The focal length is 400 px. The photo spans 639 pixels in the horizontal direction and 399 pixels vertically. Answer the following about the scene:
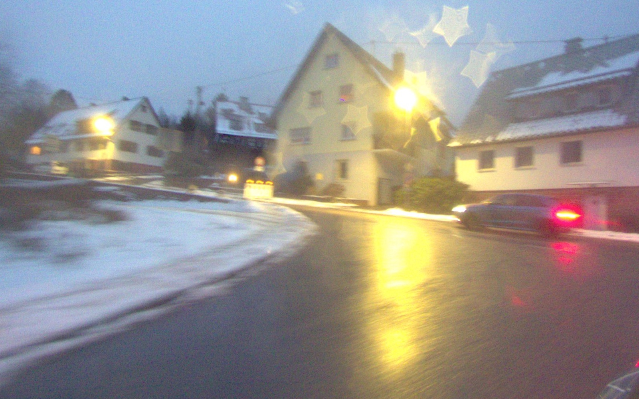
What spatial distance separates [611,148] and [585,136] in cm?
118

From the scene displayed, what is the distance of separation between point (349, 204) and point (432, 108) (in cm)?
1271

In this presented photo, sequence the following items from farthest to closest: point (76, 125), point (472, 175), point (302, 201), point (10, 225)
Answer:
1. point (76, 125)
2. point (302, 201)
3. point (472, 175)
4. point (10, 225)

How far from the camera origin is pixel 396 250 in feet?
29.0

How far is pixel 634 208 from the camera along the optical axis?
56.4 ft

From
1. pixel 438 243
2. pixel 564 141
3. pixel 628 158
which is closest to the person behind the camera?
pixel 438 243

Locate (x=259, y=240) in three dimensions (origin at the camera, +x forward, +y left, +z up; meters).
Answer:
(8.06, 1.23, -0.81)

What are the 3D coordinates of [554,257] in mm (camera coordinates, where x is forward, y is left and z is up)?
(8560, -4921, -1165)

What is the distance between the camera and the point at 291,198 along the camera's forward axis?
2941 centimetres

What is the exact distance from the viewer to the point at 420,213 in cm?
2087

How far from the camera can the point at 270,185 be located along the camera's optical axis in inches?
1112

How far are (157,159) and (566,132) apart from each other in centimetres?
4810

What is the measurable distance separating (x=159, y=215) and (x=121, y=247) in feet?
16.1

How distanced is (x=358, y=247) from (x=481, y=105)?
18959 millimetres

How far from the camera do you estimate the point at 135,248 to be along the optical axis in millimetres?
7019

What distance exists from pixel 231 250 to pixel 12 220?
3.71 m

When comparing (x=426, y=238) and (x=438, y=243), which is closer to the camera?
(x=438, y=243)

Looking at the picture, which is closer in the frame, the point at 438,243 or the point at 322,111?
the point at 438,243

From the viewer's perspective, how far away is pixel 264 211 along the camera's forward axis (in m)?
14.9

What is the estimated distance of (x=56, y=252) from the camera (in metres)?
5.92

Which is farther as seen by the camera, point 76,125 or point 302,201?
point 76,125

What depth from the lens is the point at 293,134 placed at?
32.3 meters

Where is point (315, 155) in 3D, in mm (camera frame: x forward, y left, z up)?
(30794, 369, 3281)
